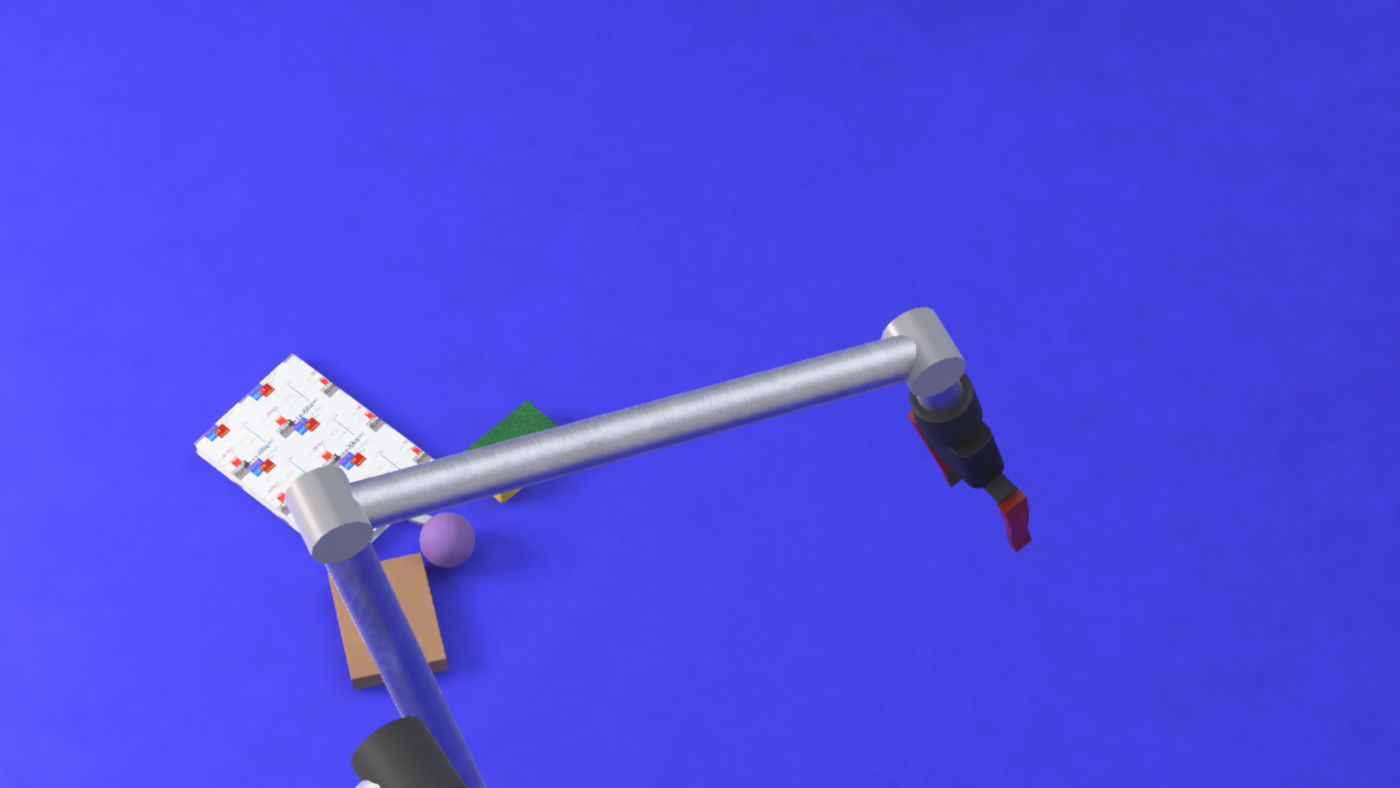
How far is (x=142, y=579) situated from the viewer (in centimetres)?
381.4

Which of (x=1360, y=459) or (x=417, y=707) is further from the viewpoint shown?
(x=1360, y=459)

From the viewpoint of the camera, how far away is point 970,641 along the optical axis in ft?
12.33

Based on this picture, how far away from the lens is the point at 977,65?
4157 mm

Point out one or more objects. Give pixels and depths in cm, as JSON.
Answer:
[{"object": "book", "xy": [301, 437], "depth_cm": 388.4}]

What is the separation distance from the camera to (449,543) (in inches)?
148.54

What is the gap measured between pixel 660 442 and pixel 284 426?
93.6 centimetres

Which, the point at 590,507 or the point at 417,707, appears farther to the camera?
the point at 590,507

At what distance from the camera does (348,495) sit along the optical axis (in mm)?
2912

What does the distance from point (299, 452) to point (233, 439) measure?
0.07 metres

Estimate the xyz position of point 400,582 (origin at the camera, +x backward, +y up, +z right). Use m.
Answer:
(-3.780, -0.192, -0.305)

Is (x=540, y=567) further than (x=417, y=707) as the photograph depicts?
Yes

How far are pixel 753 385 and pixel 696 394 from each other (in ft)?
0.17

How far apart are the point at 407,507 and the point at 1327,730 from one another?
1171 mm

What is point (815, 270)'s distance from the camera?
13.155ft

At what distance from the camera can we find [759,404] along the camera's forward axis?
3.09 metres

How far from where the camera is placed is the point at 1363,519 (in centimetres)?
383.0

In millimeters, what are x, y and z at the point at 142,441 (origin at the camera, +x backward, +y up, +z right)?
(-3905, -50, -586)
